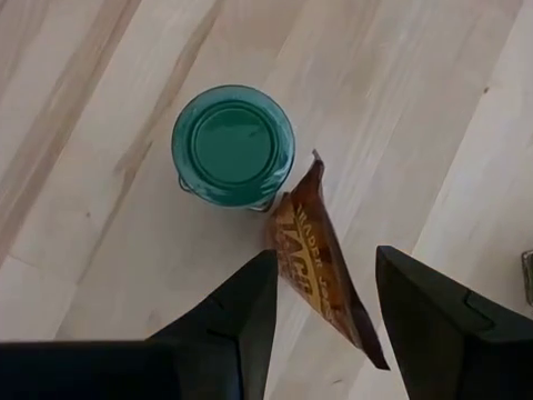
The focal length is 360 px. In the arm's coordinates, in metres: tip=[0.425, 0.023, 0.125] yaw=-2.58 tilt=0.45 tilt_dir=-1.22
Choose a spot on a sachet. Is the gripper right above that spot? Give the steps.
Sachet: pixel (322, 281)
Spot straight below the gripper: (307, 256)
Offset right in the image ≈ 0.004 m
Offset up in the image ≈ -0.010 m
Image right, in the arm's axes = (cos(yaw), sin(yaw)) = (cos(-2.58), sin(-2.58)) = (-0.846, -0.533)
Image up, in the arm's axes = (-sin(yaw), cos(yaw)) = (0.533, -0.846)
Move = offset right · image right + offset up · image up = 0.004 · (-0.846, -0.533) + (-0.010) · (0.533, -0.846) = (-0.009, 0.006) m
New position = tip + move = (0.425, 0.023) + (-0.009, 0.006) = (0.416, 0.029) m
Length of the move = √((-0.009)² + 0.006²) = 0.011 m
Lined up (within 0.02 m)? 0.011 < 0.02, so yes
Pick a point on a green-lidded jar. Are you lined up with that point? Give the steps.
Green-lidded jar: pixel (232, 146)
Spot straight below the gripper: (307, 256)
Offset right in the image ≈ -0.029 m
Offset up in the image ≈ 0.040 m
Image right, in the arm's axes = (cos(yaw), sin(yaw)) = (cos(-2.58), sin(-2.58)) = (-0.846, -0.533)
Image up, in the arm's axes = (-sin(yaw), cos(yaw)) = (0.533, -0.846)
Move = offset right · image right + offset up · image up = -0.029 · (-0.846, -0.533) + 0.040 · (0.533, -0.846) = (0.046, -0.018) m
New position = tip + move = (0.425, 0.023) + (0.046, -0.018) = (0.471, 0.005) m
Length of the move = √(0.046² + (-0.018)²) = 0.049 m
Lined up (within 0.02 m)? 0.049 ≥ 0.02, so no
